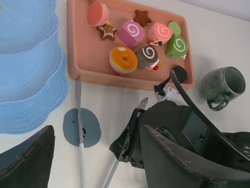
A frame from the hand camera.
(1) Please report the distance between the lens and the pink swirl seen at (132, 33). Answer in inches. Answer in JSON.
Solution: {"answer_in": 21.1}
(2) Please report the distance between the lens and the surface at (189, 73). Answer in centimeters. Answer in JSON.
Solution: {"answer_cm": 61.2}
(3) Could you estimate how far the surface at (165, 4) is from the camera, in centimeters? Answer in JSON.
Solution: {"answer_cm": 70.4}
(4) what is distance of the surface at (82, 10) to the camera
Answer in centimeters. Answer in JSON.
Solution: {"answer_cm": 53.3}
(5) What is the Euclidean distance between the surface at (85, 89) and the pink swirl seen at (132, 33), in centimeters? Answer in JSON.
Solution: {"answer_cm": 18.1}
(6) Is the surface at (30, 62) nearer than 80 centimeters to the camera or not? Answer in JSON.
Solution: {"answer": true}
